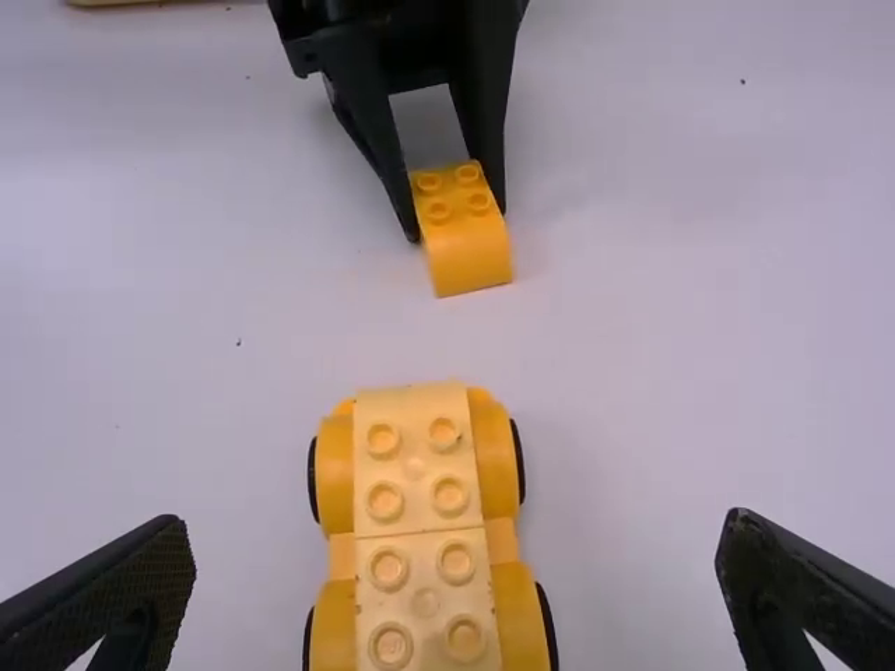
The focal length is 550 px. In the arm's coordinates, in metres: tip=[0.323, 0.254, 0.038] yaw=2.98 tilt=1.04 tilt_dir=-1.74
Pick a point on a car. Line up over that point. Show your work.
Car: pixel (420, 524)
Where the gripper would land: (451, 582)
Error right in the picture ≈ -0.007 m
Error up in the picture ≈ 0.013 m
Picture right, in the arm's axes = (cos(yaw), sin(yaw)) = (cos(2.98), sin(2.98)) = (-0.987, 0.161)
Picture up, in the arm's axes = (-sin(yaw), cos(yaw)) = (-0.161, -0.987)
Move = error right × picture right + error up × picture up = -0.007 × (-0.987, 0.161) + 0.013 × (-0.161, -0.987) = (0.005, -0.014) m
Goal = tip + move = (0.323, 0.254) + (0.005, -0.014) = (0.328, 0.240) m
Distance to move = √(0.005² + (-0.014)²) = 0.015 m
Lined up to begin with (within 0.02 m)? 0.015 < 0.02, so yes
